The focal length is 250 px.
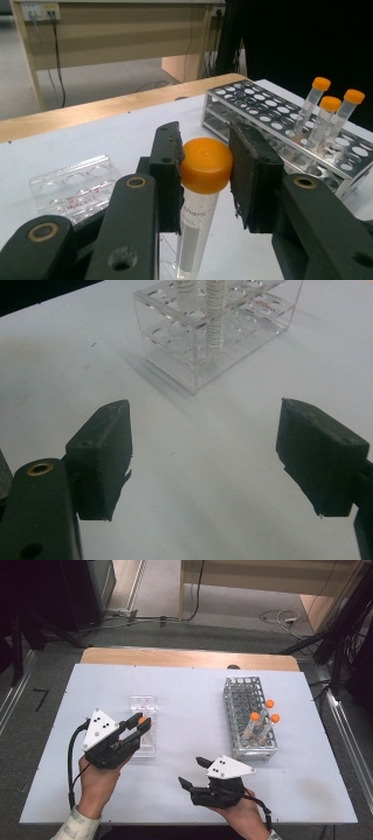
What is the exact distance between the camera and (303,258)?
6.7cm

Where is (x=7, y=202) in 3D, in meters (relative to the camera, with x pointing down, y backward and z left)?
(0.073, -0.289, 0.211)

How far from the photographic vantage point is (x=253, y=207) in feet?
0.27

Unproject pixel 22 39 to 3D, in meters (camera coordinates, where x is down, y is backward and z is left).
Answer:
(-0.521, -1.271, 0.847)

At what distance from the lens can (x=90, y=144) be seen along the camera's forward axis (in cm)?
38.9

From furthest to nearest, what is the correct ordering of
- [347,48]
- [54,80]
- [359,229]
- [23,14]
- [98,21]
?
[54,80] → [98,21] → [23,14] → [347,48] → [359,229]

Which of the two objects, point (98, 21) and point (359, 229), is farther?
point (98, 21)

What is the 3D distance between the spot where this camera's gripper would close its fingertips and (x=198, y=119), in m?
0.38

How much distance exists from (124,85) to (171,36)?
619mm

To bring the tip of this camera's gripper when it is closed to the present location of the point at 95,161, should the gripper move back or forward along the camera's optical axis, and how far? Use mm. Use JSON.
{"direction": "forward", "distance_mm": 149}

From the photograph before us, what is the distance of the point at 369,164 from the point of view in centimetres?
30.7

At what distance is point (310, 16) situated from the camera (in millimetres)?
1113

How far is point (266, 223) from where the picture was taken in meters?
0.08

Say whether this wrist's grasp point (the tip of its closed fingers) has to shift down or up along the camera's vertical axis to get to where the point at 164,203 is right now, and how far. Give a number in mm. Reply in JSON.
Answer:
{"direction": "down", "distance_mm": 18}

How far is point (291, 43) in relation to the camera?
4.084 feet

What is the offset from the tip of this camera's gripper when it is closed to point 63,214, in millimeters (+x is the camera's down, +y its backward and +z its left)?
(60, -97, 110)

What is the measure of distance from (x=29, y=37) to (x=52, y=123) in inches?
43.88

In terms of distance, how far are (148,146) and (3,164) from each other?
0.20m

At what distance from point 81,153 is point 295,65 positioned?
1.19m

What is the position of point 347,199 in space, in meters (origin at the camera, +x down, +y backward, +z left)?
(0.084, -0.359, -0.225)

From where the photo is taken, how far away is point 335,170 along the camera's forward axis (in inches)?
11.59

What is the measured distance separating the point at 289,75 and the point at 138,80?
1300 millimetres

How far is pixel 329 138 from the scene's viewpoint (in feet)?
1.13

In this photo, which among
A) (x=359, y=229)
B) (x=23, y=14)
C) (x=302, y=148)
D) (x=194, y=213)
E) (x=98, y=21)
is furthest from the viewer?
(x=98, y=21)

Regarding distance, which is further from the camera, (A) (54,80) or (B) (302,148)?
(A) (54,80)

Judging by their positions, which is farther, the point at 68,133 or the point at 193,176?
the point at 68,133

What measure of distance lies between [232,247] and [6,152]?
0.34 meters
